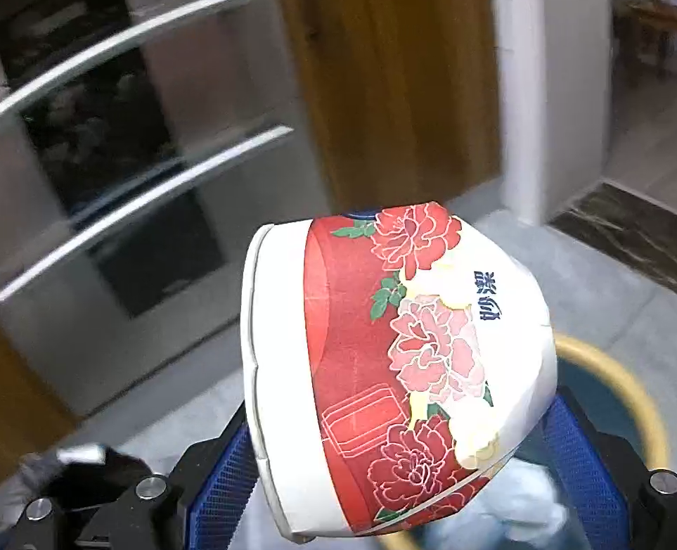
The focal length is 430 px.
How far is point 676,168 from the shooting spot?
972 millimetres

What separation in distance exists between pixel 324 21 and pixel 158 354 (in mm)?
597

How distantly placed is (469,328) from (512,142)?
0.88 meters

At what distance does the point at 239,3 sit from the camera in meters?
0.47

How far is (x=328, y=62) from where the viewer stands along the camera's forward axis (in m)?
0.61

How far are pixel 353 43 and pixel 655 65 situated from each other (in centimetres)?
216.6

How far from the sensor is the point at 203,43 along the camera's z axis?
1.661 ft

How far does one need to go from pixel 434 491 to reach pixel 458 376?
0.098 feet

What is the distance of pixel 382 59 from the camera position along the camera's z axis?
652mm

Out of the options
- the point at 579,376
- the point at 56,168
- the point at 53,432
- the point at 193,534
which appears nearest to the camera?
the point at 193,534

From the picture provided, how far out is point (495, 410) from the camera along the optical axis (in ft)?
0.31

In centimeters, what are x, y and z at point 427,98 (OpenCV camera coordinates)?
(15.4, -32.4, 73.5)

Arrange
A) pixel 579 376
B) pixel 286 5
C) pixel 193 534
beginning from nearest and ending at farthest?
pixel 193 534 → pixel 579 376 → pixel 286 5

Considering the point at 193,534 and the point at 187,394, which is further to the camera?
the point at 187,394

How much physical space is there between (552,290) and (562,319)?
80 millimetres

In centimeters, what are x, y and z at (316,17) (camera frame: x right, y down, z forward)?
(-4.7, -37.9, 56.2)

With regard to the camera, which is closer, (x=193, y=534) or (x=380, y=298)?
(x=193, y=534)

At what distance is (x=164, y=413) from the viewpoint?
2.501 feet

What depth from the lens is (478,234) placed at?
0.11 meters

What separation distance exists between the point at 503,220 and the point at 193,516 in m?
1.00

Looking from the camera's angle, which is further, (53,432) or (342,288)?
(53,432)

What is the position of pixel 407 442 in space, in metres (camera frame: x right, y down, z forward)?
(0.016, 0.040, 0.097)

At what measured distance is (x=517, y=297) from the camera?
0.10 meters
